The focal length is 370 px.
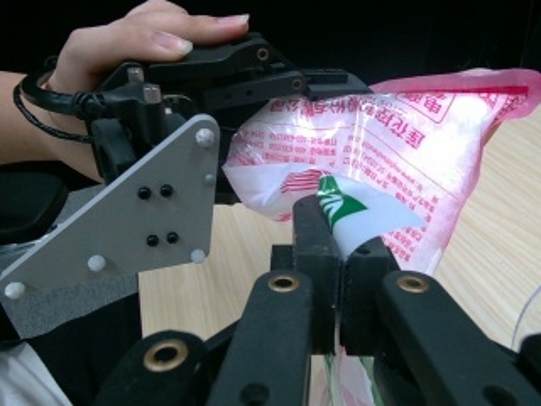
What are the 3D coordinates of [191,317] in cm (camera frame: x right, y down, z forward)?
(-6.7, 9.8, 32.0)

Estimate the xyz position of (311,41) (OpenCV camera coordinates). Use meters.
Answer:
(0.142, -0.546, 1.231)

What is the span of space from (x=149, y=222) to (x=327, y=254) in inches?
2.85

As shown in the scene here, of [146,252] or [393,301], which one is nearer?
[393,301]

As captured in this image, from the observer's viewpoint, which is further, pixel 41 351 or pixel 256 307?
pixel 41 351

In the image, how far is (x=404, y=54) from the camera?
140.9cm

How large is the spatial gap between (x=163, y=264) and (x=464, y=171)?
0.128 meters

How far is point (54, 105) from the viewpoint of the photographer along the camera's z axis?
12.7 cm

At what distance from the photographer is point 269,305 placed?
0.214ft

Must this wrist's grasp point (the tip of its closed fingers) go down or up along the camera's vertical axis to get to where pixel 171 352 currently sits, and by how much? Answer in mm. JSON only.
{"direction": "down", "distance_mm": 18}

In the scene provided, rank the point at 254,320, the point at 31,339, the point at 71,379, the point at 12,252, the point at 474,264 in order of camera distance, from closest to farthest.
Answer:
1. the point at 254,320
2. the point at 474,264
3. the point at 71,379
4. the point at 31,339
5. the point at 12,252

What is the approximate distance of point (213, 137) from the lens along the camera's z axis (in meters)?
0.114

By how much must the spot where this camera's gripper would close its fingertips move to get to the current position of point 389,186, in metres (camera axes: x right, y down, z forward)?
(0.035, -0.013, 0.042)

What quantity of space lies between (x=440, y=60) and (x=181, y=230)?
1.633m

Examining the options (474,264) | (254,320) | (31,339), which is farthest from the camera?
(31,339)

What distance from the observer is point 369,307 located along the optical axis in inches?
3.09

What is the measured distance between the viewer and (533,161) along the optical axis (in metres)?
0.412

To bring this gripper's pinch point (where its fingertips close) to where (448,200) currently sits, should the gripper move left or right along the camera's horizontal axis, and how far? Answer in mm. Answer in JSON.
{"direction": "right", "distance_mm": 59}

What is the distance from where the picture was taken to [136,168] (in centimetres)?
11.6

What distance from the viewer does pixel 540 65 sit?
1.284 meters

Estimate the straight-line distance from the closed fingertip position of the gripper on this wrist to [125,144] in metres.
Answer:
0.073

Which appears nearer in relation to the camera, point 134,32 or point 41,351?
point 134,32

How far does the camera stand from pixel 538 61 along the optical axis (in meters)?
1.281

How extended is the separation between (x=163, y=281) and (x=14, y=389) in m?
0.148

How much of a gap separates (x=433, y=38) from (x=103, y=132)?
1.618m

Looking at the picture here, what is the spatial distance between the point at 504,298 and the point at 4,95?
15.16 inches

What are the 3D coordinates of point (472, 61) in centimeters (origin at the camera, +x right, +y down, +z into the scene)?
(77.5, -54.1, 135.2)
